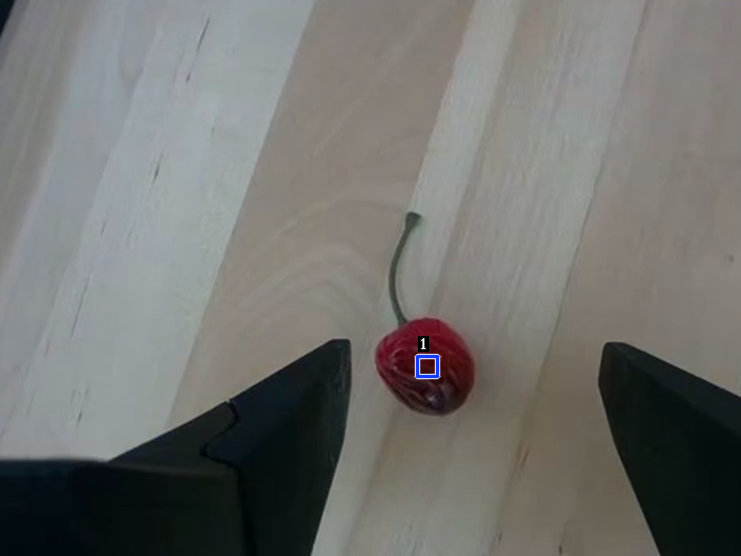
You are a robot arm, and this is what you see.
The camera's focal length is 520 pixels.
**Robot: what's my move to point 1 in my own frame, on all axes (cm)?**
Left: 1.1cm / down: 0.5cm / forward: 0.7cm.

